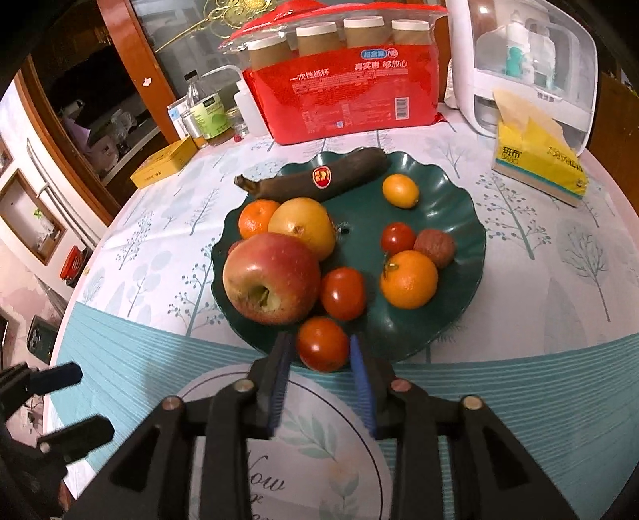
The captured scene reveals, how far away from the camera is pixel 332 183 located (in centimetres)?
23.0

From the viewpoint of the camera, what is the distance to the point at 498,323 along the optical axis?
0.472 ft

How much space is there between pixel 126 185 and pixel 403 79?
56.52 inches

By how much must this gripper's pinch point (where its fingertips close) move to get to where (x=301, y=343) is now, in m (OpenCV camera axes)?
(-0.011, -0.001, -0.004)

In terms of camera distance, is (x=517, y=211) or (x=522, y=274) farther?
(x=517, y=211)

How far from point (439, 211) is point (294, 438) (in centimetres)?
21.8

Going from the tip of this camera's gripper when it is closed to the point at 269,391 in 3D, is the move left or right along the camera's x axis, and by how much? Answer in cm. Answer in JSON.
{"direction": "left", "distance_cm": 1.8}

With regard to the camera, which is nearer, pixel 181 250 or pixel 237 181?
pixel 237 181

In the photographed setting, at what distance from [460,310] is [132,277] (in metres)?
0.39

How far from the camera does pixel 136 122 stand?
1.06 m

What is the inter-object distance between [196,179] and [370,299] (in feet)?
1.28

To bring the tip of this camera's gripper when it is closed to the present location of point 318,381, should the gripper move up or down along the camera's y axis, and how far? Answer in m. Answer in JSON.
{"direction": "down", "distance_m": 0.036}

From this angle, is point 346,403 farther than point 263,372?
Yes

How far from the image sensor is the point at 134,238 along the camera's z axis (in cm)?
34.2

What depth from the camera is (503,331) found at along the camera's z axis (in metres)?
0.14

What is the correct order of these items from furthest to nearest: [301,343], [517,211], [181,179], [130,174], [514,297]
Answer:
[130,174] → [181,179] → [517,211] → [514,297] → [301,343]

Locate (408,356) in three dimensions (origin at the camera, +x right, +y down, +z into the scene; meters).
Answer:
(0.052, 0.047, 0.131)

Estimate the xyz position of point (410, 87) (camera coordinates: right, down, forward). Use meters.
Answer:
(0.129, -0.269, 0.254)

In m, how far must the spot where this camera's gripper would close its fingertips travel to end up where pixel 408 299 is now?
0.06

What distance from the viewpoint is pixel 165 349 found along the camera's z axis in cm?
20.1

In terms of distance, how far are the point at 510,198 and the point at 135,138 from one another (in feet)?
5.79

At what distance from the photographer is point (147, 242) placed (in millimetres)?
316

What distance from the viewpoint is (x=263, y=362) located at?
0.315ft

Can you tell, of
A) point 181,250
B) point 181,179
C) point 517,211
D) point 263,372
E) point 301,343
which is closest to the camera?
point 263,372

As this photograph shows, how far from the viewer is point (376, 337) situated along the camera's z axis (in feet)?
0.51

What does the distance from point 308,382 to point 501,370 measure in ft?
0.45

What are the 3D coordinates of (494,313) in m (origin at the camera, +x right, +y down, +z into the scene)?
(0.131, 0.028, 0.148)
